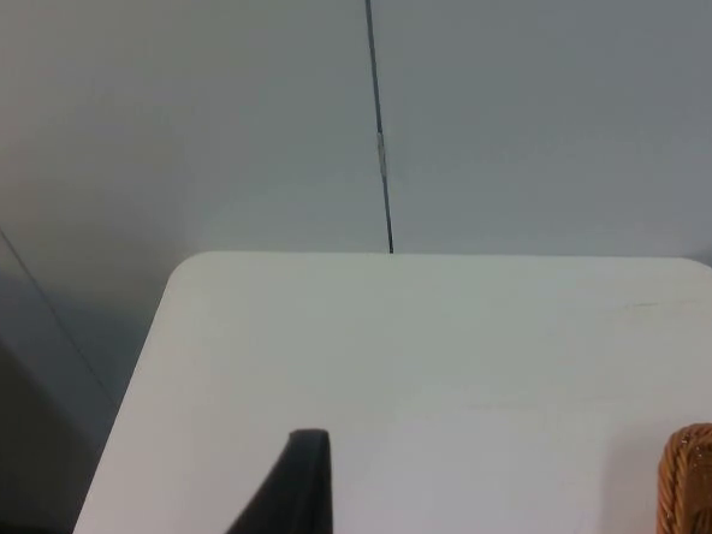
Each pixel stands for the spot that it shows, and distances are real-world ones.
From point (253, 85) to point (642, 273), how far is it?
38.1 cm

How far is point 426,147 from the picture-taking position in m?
0.61

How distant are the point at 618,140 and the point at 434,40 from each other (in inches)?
6.72

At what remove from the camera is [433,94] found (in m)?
0.57

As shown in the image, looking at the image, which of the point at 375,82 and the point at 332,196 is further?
the point at 332,196

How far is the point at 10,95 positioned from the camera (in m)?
0.61

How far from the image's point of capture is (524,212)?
65.4 centimetres

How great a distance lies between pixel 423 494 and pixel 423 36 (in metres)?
0.33

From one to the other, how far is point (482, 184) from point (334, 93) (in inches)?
6.01

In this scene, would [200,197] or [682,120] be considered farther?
[200,197]

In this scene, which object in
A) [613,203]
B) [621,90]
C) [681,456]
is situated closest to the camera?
[681,456]

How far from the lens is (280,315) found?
675 millimetres

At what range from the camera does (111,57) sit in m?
0.57

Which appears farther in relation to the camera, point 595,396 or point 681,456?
point 595,396

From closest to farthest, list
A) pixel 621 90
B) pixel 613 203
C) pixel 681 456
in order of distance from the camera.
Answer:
pixel 681 456
pixel 621 90
pixel 613 203

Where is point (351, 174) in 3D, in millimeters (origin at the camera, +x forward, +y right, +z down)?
(640, -4, -80)

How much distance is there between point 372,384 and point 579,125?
0.26 meters

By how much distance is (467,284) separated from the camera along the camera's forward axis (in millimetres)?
681

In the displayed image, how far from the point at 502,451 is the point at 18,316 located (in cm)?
58.4

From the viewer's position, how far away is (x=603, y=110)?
1.859 ft

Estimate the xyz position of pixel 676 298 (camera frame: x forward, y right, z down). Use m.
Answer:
(0.649, 0.279, 0.028)

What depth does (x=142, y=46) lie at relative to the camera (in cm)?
55.9

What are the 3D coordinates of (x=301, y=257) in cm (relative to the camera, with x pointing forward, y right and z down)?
(72.6, -5.4, -0.9)
